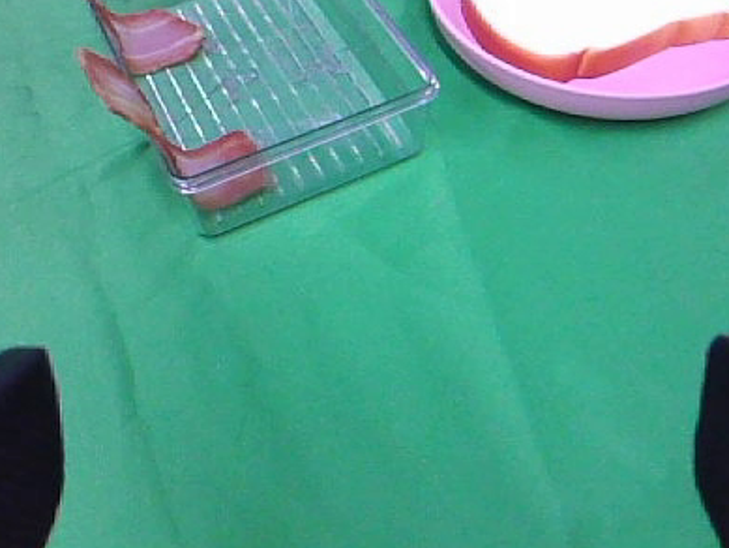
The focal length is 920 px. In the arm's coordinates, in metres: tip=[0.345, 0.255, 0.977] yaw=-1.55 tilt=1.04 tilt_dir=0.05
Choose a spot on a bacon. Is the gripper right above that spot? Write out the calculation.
Bacon: at (111, 83)
Spot straight below the gripper: below the picture
Error right in the picture ≈ -0.114 m
Error up in the picture ≈ 0.221 m
Picture right, in the arm's axes = (cos(yaw), sin(yaw)) = (cos(-1.55), sin(-1.55)) = (0.021, -1.000)
Picture up, in the arm's axes = (-sin(yaw), cos(yaw)) = (1.000, 0.021)
Move = error right × picture right + error up × picture up = -0.114 × (0.021, -1.000) + 0.221 × (1.000, 0.021) = (0.219, 0.119) m
Target = tip + move = (0.345, 0.255) + (0.219, 0.119) = (0.564, 0.374) m
Length of the move = √(0.219² + 0.119²) = 0.249 m
Lined up (within 0.02 m)? 0.249 ≥ 0.02, so no
